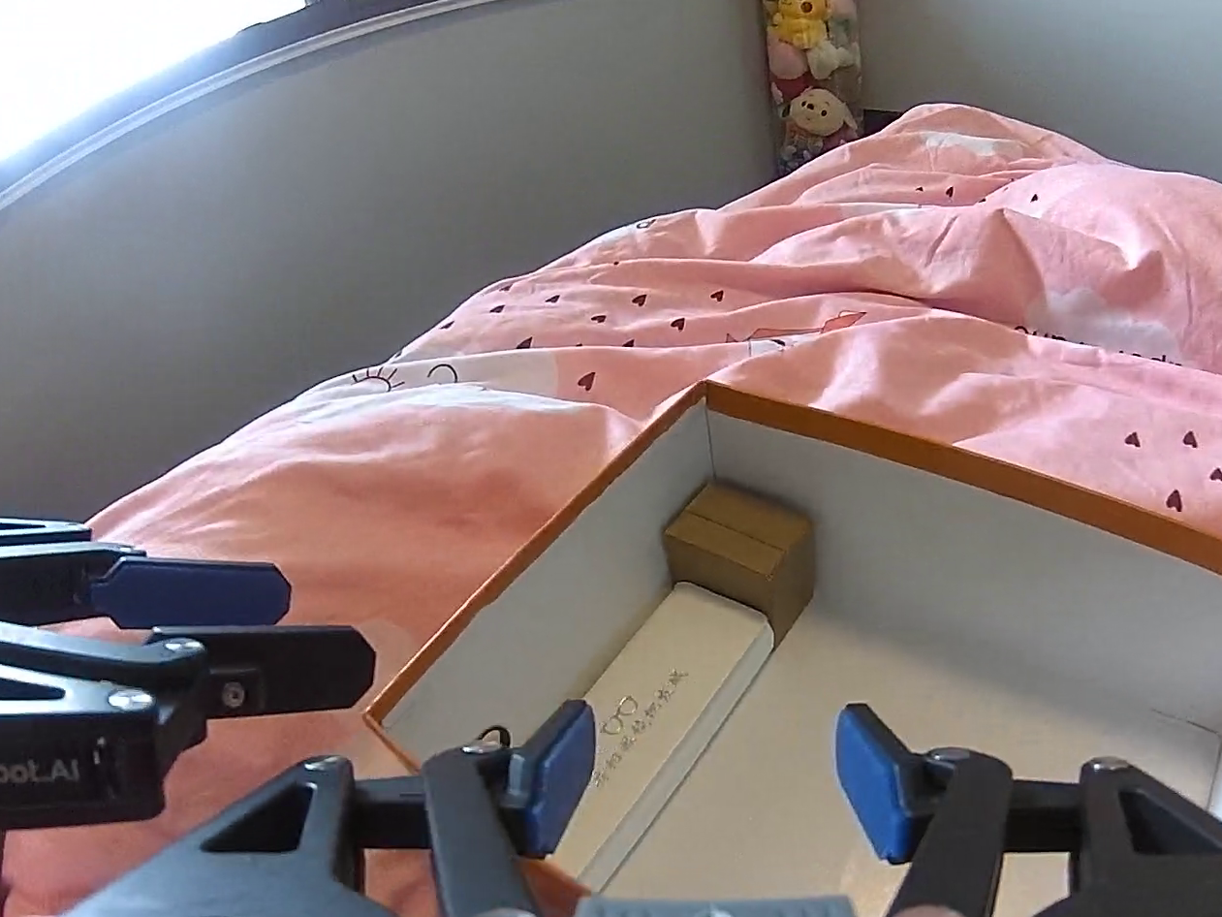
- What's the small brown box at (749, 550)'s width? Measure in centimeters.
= 5.2
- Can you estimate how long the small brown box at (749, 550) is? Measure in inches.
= 3.1
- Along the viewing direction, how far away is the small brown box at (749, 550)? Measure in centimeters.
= 33.9
